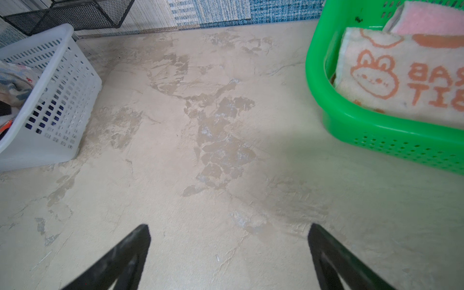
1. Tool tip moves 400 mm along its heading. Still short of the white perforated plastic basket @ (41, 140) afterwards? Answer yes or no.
no
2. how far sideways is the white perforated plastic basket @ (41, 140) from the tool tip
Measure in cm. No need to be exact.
left 29
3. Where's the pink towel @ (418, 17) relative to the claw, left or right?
right
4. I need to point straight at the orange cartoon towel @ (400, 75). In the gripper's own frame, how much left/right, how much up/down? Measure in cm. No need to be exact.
right 19, up 7
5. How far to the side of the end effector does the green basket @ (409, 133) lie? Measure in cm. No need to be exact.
right 12
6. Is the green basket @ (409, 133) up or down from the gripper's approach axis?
up
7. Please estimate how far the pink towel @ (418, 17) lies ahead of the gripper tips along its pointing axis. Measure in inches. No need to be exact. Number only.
7
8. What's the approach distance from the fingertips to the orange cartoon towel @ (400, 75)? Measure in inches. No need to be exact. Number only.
5
